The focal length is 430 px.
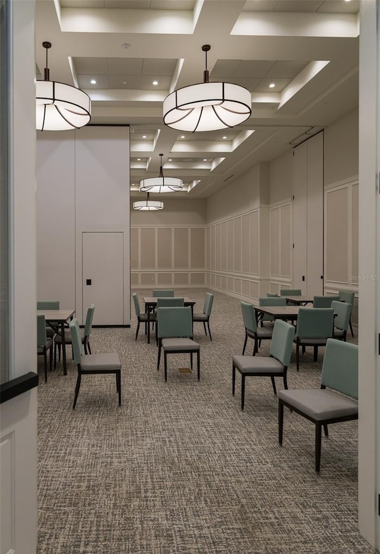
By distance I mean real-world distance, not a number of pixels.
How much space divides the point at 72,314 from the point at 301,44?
18.8 feet

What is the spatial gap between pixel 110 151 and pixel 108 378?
6.29 metres

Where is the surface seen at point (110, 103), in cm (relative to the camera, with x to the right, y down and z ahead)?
(-179, -390, 956)

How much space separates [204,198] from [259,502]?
20351mm

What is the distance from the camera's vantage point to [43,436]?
12.9 feet

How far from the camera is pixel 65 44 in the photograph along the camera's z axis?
686 centimetres

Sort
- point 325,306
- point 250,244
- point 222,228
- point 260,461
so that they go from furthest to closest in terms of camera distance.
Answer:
point 222,228, point 250,244, point 325,306, point 260,461

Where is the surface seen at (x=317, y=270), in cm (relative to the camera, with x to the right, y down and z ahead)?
(341, -18, 1142)

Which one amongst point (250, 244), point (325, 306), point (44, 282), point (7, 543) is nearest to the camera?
point (7, 543)

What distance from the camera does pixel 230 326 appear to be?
34.3 ft

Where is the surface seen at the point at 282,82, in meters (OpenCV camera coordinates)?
(1.99, -4.19, 9.18)

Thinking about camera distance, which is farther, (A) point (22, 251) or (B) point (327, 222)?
(B) point (327, 222)

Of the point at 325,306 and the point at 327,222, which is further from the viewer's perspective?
the point at 327,222

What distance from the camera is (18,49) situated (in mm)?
2115

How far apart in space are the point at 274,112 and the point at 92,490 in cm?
932

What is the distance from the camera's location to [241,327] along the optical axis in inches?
405

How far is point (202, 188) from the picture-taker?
19578mm

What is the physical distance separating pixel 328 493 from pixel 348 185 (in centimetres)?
816

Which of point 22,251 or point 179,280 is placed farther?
point 179,280

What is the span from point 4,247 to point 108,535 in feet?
5.85

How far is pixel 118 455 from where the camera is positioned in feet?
11.8

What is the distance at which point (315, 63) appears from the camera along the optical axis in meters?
8.04

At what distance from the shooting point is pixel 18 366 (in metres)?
2.16
